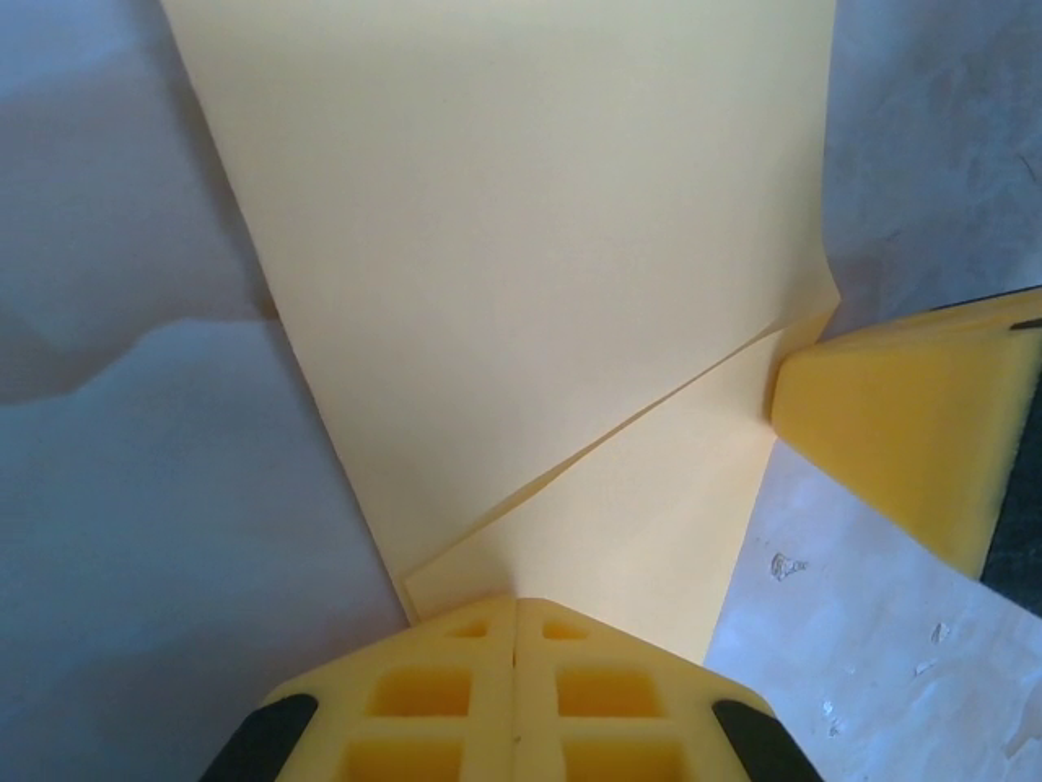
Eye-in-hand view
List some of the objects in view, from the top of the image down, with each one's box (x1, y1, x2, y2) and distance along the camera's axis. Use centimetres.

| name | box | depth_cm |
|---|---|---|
| yellow paper sheet | [164, 0, 835, 588] | 8.3 |
| yellow paper sheet | [405, 318, 825, 661] | 10.7 |

